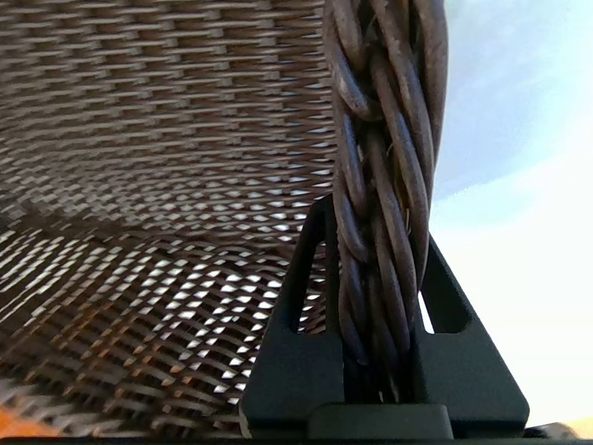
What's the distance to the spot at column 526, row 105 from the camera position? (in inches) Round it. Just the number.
9
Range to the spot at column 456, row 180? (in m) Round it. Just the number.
0.28
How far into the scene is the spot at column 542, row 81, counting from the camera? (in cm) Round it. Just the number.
23
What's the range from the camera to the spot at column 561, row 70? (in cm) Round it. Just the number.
22
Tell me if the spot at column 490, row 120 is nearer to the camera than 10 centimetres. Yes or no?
No
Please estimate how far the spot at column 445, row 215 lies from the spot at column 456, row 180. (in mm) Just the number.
31
